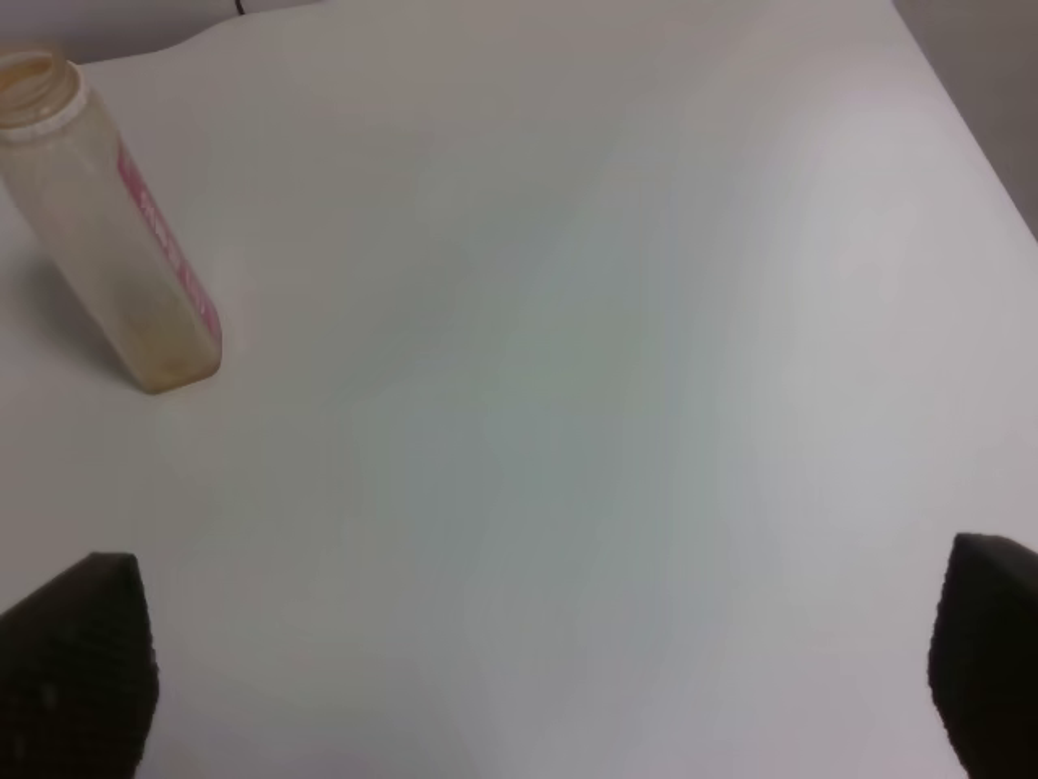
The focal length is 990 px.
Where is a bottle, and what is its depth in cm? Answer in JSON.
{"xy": [70, 174], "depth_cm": 33.9}
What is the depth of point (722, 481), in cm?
39.1
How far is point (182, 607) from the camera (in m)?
0.37
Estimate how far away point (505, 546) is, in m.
0.38
